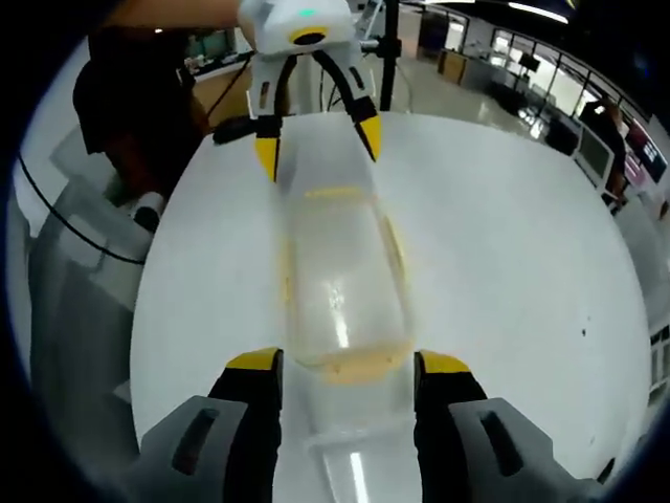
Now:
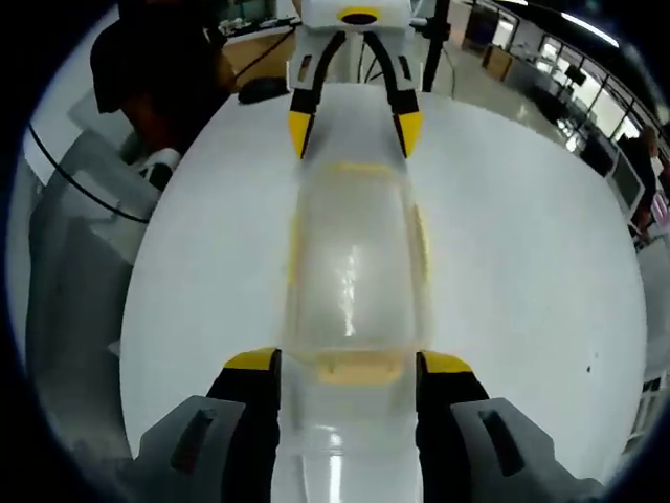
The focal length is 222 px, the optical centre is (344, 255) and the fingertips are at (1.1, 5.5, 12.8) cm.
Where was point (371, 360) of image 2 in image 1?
[369, 357]
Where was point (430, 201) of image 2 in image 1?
[401, 212]
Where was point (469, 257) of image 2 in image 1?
[443, 256]
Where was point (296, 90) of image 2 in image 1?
[260, 117]
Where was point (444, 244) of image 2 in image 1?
[418, 248]
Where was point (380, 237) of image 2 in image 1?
[360, 250]
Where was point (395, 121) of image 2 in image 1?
[357, 128]
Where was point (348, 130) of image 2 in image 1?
[318, 159]
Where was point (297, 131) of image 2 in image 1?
[267, 158]
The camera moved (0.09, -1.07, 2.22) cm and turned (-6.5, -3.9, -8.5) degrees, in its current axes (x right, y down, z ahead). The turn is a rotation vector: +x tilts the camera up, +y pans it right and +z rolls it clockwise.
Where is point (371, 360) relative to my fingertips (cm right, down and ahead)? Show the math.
Match in image 1: (369, 357)
Lens distortion: small
With the camera's turn undone = (369, 357) rotated by (6.5, 3.9, 8.5) degrees = (370, 332)
Shift in y = 332 − 360 = -28 px
Pixels from centre = 332 − 255 = 77 px
Depth = (focal length × move down − pixels from centre × move ahead) ÷ shift = (222 × (-1.07) − 77 × 2.22) ÷ (-28) = (-237.54 − 170.94) ÷ (-28) = -408.48 ÷ (-28) = 14.6 cm
Right of the camera ≈ 1.9 cm
Down from the camera ≈ 7.6 cm
Offset = (right, down, depth) − fingertips = (1.9, 7.6, 14.6) − (1.1, 5.5, 12.8) = (0.8, 2.1, 1.8) cm
Would the fingertips close on that exact spot? no
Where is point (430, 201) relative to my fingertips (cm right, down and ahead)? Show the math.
Match in image 1: (401, 212)
Lens distortion: small
With the camera's turn undone = (401, 212) rotated by (6.5, 3.9, 8.5) degrees = (427, 195)
Shift in y = 195 − 201 = -6 px, too small to triangulate
Depth ≈ 20.8 cm
Right of the camera ≈ 8.7 cm
Down from the camera ≈ -5.4 cm
Offset = (right, down, depth) − fingertips = (8.7, -5.4, 20.8) − (1.1, 5.5, 12.8) = (7.6, -10.9, 8.0) cm
Would the fingertips close on that exact spot? no
